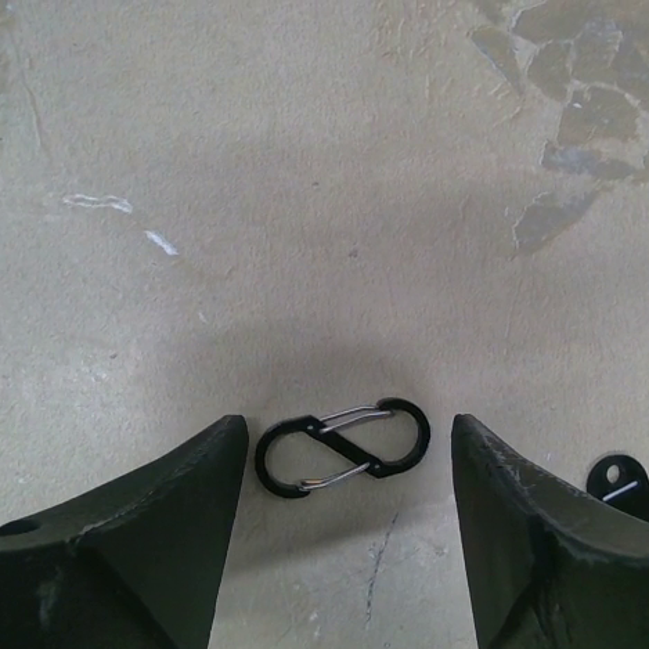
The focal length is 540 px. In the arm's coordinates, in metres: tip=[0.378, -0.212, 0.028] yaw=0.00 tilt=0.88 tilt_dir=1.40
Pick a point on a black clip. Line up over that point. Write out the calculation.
Black clip: at (320, 428)
Where the gripper would land: (342, 422)
Gap right in the image ≈ -0.006 m
Gap up in the image ≈ -0.001 m
Image right, in the arm's axes = (cos(yaw), sin(yaw)) = (cos(0.00), sin(0.00)) = (1.000, 0.000)
Image up, in the arm's axes = (-sin(yaw), cos(yaw)) = (0.000, 1.000)
Move = gap right × image right + gap up × image up = -0.006 × (1.000, 0.000) + (-0.001) × (0.000, 1.000) = (-0.006, -0.001) m
Target = tip + move = (0.378, -0.212) + (-0.006, -0.001) = (0.372, -0.213) m
Length of the move = √((-0.006)² + (-0.001)²) = 0.006 m
Lined up before moving (within 0.02 m)? 0.006 < 0.02, so yes
